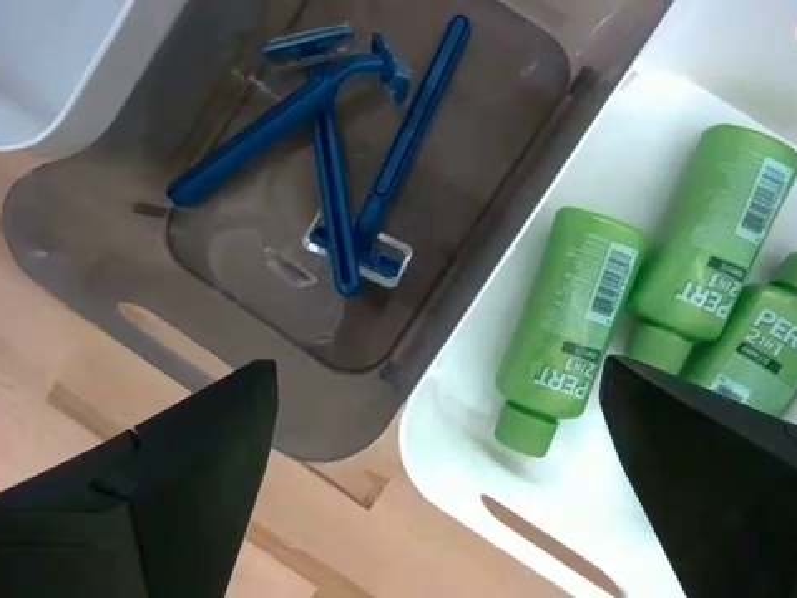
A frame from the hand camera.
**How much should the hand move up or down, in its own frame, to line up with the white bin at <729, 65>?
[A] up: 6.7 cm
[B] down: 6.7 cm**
A

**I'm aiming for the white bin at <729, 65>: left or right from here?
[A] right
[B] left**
A

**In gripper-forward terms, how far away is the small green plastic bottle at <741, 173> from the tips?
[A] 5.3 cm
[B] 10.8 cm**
B

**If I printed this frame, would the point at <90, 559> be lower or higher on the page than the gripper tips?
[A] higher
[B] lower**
B

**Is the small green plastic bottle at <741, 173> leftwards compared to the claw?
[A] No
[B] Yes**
A

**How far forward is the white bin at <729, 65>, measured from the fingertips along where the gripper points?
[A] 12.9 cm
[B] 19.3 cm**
A

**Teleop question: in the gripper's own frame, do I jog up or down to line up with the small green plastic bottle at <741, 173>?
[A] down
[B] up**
B

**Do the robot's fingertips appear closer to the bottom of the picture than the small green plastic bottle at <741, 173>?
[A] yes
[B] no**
A

